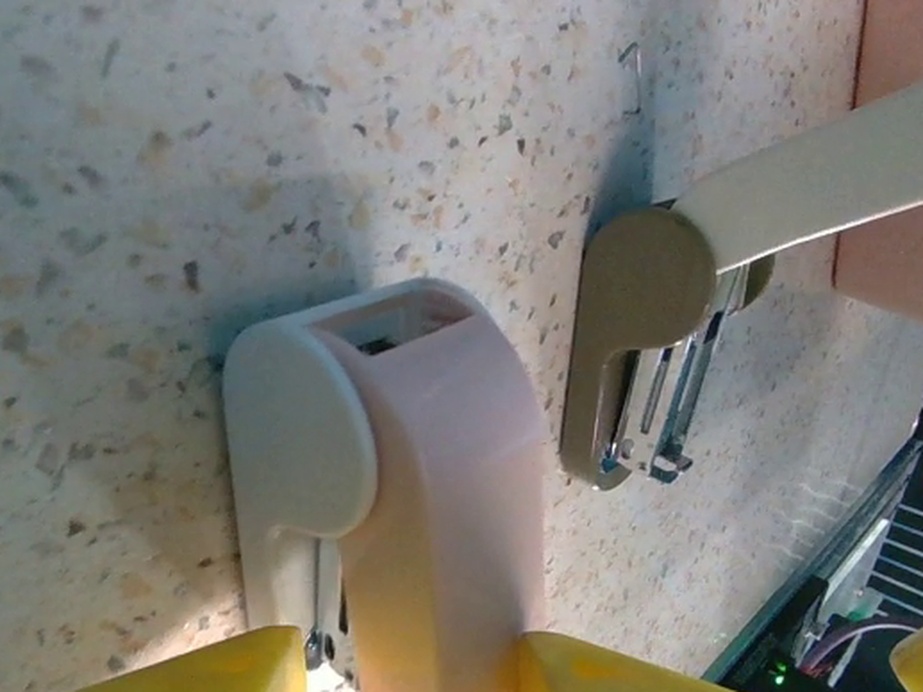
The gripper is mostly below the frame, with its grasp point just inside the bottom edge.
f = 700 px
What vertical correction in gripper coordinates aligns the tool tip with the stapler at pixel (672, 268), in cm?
It's 4.0 cm up.
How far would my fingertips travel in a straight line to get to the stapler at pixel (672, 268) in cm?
About 8.1 cm from the stapler at pixel (672, 268).
